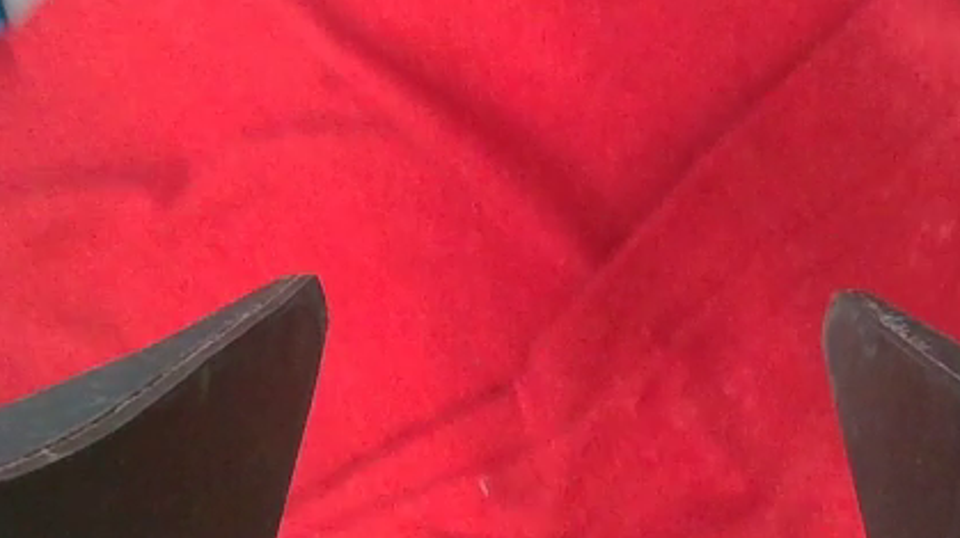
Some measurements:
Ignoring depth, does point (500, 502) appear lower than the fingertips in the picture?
yes
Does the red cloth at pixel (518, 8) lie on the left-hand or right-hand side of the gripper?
left
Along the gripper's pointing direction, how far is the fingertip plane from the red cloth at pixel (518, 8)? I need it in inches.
about 5.5 inches
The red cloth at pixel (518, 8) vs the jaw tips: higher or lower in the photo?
higher
